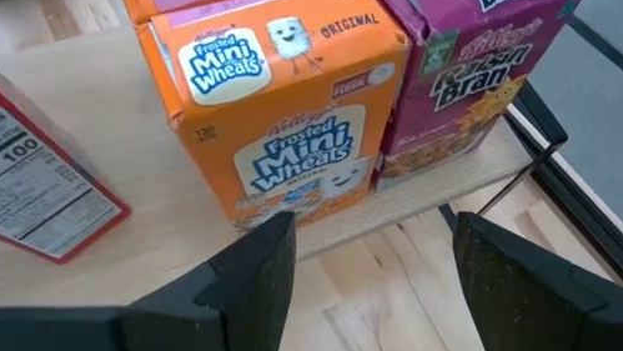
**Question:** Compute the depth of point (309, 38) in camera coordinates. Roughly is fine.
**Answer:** 117 mm or so.

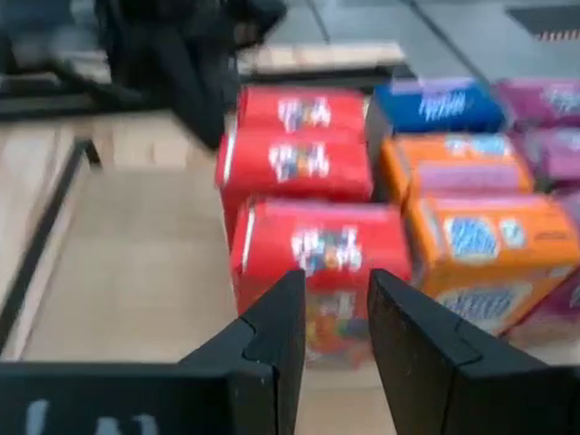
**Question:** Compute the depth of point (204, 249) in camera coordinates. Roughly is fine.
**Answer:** 304 mm or so.

